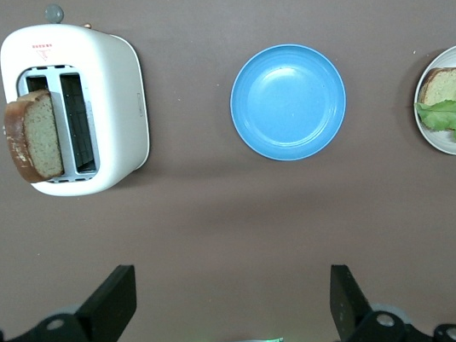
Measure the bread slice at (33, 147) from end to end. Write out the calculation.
Physical span: about 10.0 cm
Endpoints: (24, 96), (39, 181)
Span in the image = sqrt((39 - 24)^2 + (181 - 96)^2) = 86 px
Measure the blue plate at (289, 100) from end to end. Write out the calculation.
Physical span: about 19.8 cm
Endpoints: (288, 44), (288, 159)
Span in the image = 159 - 44 = 115 px
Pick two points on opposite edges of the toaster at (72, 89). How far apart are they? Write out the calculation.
Physical span: about 21.7 cm
Endpoints: (63, 24), (89, 194)
Span in the image = sqrt((89 - 63)^2 + (194 - 24)^2) = 172 px
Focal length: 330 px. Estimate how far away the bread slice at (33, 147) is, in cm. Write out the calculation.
Distance = focal length * physical span / span in the image = 330 * 10.0 / 86 = 38.4 cm
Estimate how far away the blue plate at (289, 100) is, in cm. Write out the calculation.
Distance = focal length * physical span / span in the image = 330 * 19.8 / 115 = 56.8 cm
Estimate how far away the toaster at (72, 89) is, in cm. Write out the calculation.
Distance = focal length * physical span / span in the image = 330 * 21.7 / 172 = 41.6 cm
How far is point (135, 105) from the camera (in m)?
0.519
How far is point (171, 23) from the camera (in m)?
0.555
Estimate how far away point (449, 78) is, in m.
0.579
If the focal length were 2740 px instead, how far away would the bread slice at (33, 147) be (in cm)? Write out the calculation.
Distance = focal length * physical span / span in the image = 2740 * 10.0 / 86 = 318.6 cm
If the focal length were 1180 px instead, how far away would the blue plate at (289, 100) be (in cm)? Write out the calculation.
Distance = focal length * physical span / span in the image = 1180 * 19.8 / 115 = 203.2 cm
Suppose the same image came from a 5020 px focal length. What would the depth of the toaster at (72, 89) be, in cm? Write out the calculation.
Distance = focal length * physical span / span in the image = 5020 * 21.7 / 172 = 633.3 cm
